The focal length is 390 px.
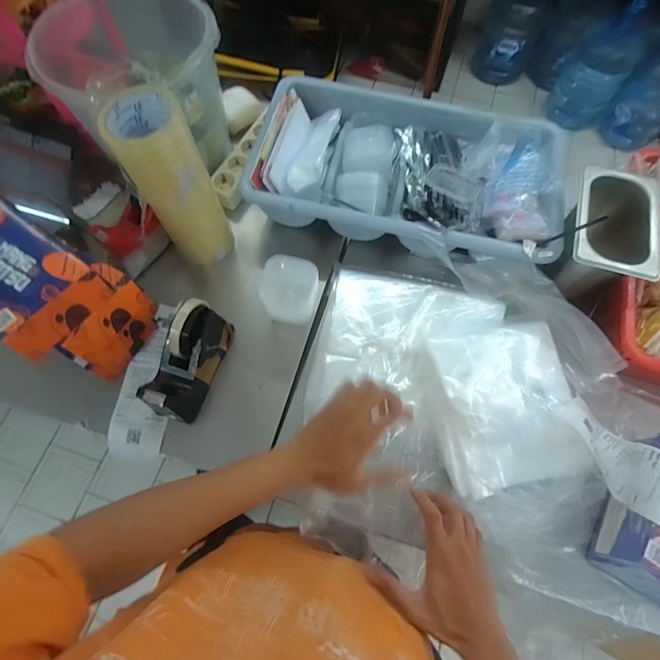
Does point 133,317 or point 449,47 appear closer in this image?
point 133,317

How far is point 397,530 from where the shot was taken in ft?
1.700

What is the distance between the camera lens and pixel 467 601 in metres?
0.412

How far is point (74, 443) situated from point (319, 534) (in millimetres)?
1344

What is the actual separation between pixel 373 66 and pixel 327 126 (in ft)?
5.955

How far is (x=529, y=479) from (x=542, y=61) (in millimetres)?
2351

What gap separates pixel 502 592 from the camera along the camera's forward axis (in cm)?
58.7

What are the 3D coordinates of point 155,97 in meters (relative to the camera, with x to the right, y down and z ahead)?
(-0.217, -0.288, 0.484)

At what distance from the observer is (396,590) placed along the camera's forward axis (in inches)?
17.81

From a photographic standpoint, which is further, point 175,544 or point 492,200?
point 492,200

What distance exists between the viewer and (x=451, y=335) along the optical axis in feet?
1.892

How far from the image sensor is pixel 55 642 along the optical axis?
270 mm

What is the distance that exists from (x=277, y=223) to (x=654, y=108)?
7.041 feet

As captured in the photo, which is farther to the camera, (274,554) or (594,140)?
(594,140)

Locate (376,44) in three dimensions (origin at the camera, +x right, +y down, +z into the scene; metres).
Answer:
(0.247, -1.506, 2.056)

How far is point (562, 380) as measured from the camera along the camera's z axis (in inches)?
22.67

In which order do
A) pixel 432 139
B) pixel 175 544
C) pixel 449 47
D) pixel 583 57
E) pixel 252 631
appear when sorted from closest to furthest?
pixel 252 631 < pixel 175 544 < pixel 432 139 < pixel 583 57 < pixel 449 47

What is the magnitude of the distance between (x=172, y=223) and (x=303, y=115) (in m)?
0.314

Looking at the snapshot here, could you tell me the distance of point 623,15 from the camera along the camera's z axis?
172.2 cm

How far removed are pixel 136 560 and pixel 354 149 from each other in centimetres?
62.8

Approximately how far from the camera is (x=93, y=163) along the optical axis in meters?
0.680

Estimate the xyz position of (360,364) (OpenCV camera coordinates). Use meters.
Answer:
(0.046, 0.053, 0.590)

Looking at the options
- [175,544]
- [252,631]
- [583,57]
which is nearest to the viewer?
[252,631]
